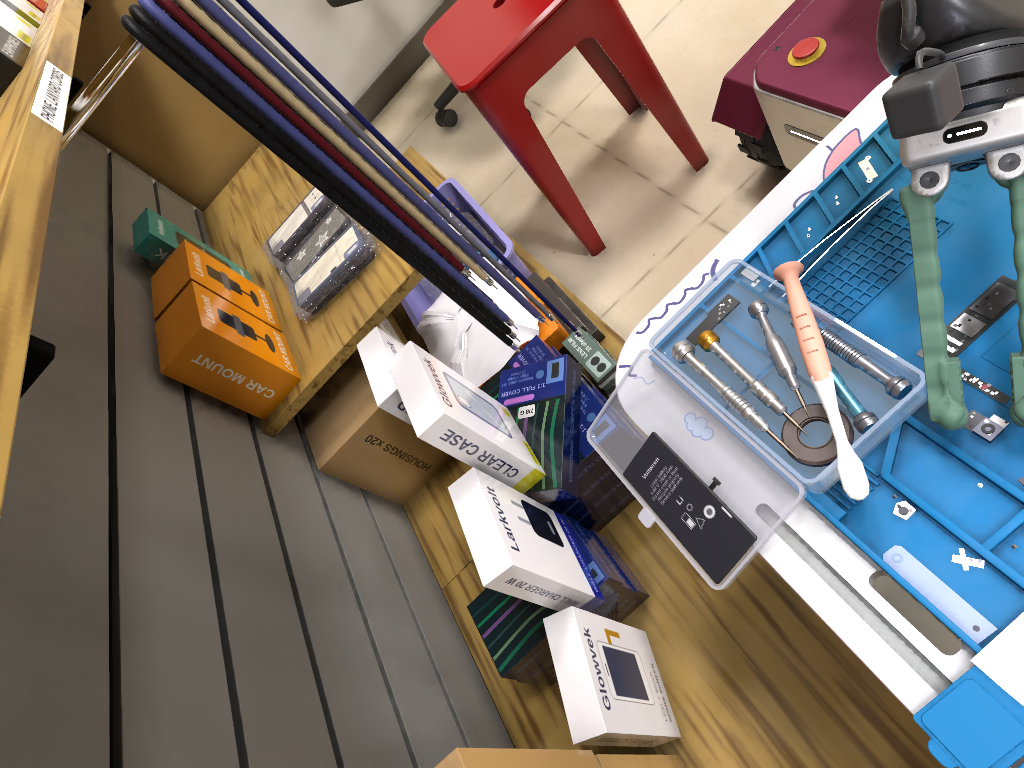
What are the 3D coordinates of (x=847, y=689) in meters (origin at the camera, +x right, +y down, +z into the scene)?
(0.332, 0.302, 0.621)

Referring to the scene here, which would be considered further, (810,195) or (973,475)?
(810,195)

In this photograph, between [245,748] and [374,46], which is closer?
[245,748]

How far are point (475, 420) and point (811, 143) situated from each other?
632mm

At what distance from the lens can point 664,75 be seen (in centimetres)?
140.2

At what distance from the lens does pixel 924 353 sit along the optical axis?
37.1 centimetres

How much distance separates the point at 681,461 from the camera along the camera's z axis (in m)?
0.475

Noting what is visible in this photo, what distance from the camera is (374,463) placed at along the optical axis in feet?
3.262

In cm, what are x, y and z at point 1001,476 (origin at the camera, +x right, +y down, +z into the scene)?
(28.7, 5.4, 36.8)

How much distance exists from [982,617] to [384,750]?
0.525m

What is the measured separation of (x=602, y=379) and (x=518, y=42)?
531 millimetres

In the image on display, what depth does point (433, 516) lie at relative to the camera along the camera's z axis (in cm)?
103.6

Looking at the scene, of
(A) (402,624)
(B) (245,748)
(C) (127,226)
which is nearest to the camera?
(B) (245,748)

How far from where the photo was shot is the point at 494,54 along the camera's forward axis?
964 millimetres

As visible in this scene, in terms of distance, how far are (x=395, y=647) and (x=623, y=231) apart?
88.5cm

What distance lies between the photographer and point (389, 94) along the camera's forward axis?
2.166 metres

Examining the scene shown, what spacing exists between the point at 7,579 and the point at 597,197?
118.4 cm

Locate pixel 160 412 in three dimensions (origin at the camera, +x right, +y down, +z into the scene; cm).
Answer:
(-42.9, 3.5, 76.6)

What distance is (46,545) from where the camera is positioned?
0.510 meters

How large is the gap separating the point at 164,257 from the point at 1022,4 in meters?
1.062

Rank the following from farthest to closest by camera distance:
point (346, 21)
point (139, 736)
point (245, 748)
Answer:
point (346, 21) > point (245, 748) > point (139, 736)

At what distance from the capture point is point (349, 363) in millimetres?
1026

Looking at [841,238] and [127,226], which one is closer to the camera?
[841,238]
